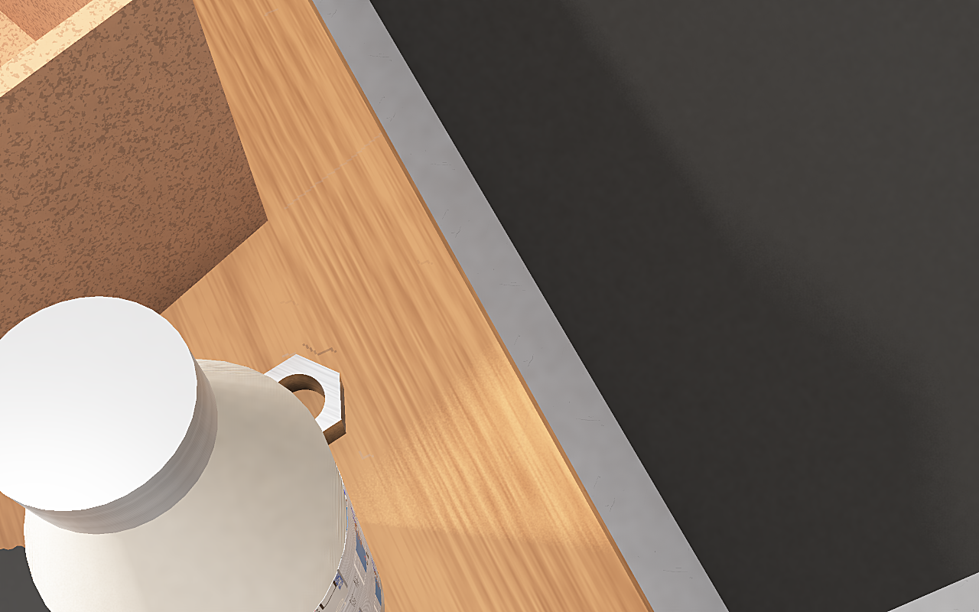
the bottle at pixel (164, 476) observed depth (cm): 14
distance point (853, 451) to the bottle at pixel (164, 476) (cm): 52
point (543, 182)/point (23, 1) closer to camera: point (23, 1)
